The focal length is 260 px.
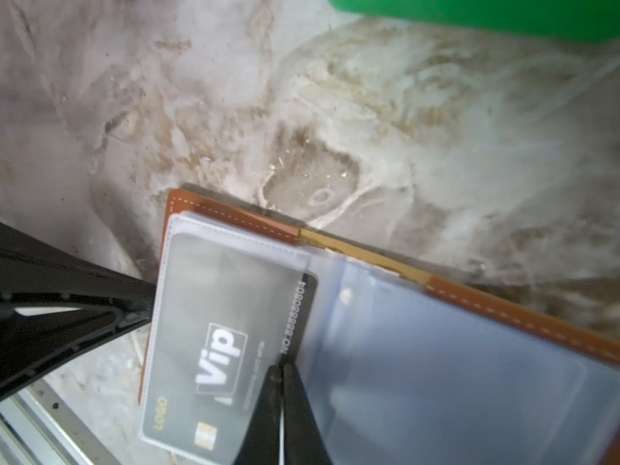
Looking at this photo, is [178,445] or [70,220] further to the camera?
[70,220]

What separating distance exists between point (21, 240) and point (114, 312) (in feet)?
0.135

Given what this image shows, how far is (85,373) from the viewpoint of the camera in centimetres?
13.7

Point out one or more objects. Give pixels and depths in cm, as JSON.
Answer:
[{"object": "brown stitched cover", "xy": [520, 318], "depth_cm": 8.1}]

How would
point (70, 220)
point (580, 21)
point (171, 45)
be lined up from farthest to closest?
1. point (70, 220)
2. point (171, 45)
3. point (580, 21)

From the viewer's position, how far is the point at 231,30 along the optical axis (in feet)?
0.308

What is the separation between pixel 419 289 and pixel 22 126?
8.22 inches

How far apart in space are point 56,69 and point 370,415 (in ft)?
0.655

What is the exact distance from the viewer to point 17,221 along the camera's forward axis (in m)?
0.136

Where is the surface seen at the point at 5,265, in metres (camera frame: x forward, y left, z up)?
(0.076, 0.102, -0.010)

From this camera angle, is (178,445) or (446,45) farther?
(178,445)

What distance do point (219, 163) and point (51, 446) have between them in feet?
0.689

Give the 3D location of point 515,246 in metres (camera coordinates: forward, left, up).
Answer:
(0.083, -0.059, -0.004)

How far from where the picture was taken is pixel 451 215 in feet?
0.280

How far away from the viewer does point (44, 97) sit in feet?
0.394

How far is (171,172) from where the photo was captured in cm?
10.7

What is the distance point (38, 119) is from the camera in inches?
4.83

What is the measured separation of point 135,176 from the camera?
0.112m
